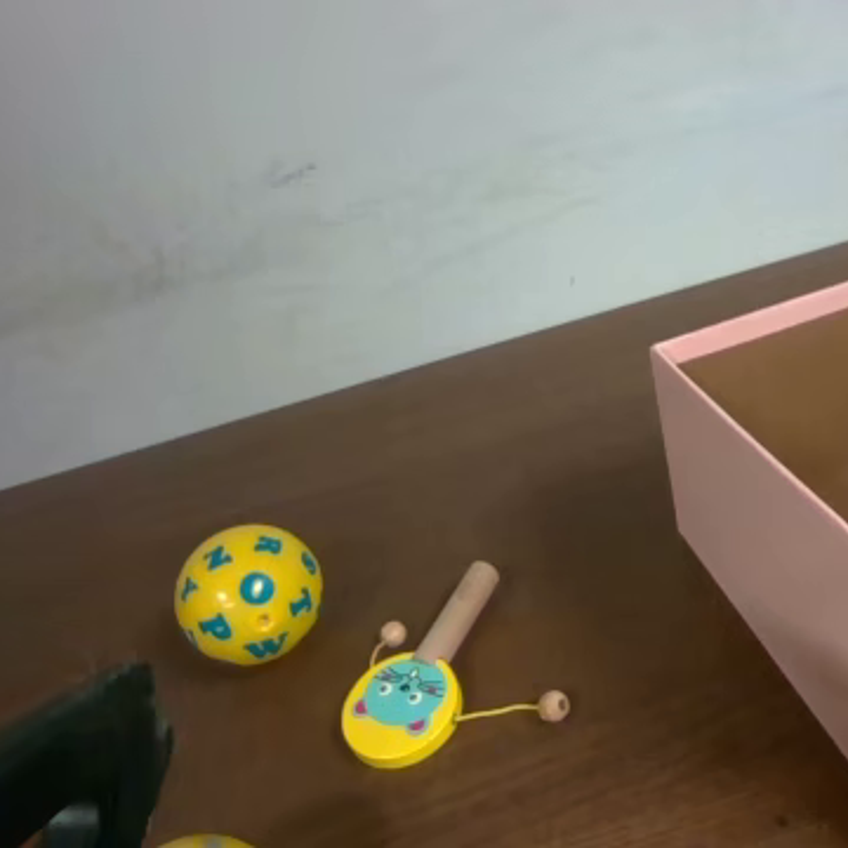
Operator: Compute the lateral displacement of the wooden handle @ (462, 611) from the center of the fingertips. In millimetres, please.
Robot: Roughly 32 millimetres left for the wooden handle @ (462, 611).
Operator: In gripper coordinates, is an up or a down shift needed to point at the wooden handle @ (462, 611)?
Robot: In the tool frame, pointing straight at the wooden handle @ (462, 611) requires the gripper to move down.
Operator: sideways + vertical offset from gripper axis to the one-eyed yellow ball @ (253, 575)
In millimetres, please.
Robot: To line the gripper up with the one-eyed yellow ball @ (253, 575) in its own frame, it should move 122 millimetres left and 132 millimetres down.
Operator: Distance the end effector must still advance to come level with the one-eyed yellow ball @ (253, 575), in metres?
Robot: Approx. 0.197 metres.
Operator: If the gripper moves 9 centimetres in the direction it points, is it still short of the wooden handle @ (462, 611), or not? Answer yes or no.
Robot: Yes.
